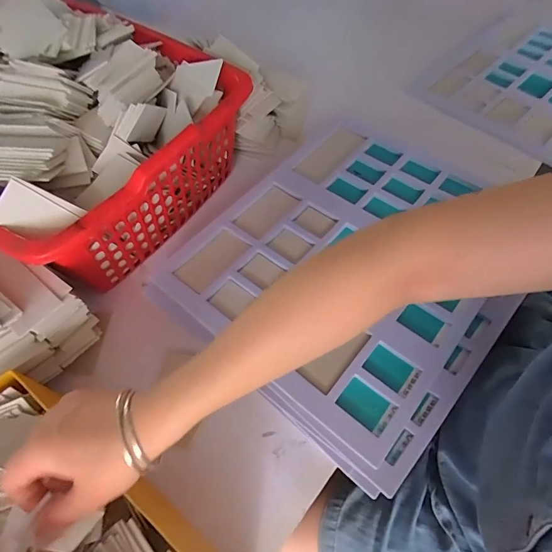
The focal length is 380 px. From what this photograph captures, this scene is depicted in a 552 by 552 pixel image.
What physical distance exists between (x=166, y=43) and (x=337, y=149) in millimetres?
312

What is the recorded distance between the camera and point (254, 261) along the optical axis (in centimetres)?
51.1

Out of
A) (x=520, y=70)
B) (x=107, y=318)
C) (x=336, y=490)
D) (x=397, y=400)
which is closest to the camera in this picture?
(x=397, y=400)

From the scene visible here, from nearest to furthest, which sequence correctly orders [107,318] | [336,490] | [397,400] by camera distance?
[397,400] < [336,490] < [107,318]

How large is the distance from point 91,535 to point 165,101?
0.526m

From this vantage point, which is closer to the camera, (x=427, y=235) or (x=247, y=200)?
(x=427, y=235)

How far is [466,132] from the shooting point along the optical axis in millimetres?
686

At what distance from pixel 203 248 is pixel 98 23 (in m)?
0.363

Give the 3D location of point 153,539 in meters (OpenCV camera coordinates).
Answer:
(-0.100, 0.217, 0.315)

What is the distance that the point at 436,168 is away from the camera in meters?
0.594

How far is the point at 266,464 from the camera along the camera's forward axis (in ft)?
1.448

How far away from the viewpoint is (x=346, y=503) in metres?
0.455

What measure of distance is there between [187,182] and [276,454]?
14.99 inches

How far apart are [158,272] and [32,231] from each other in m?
0.145

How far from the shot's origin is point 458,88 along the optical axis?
29.35 inches

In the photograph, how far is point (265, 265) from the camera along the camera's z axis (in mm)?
509

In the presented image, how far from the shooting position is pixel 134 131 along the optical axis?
0.505 m

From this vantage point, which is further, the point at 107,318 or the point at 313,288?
the point at 107,318

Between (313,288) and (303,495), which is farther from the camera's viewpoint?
(303,495)

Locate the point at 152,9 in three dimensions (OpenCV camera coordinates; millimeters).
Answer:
(-307, -662, 954)

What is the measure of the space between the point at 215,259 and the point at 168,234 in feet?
0.412

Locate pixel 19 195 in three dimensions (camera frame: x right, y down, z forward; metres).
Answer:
(-0.273, -0.085, 0.408)

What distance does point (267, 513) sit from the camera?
16.46 inches
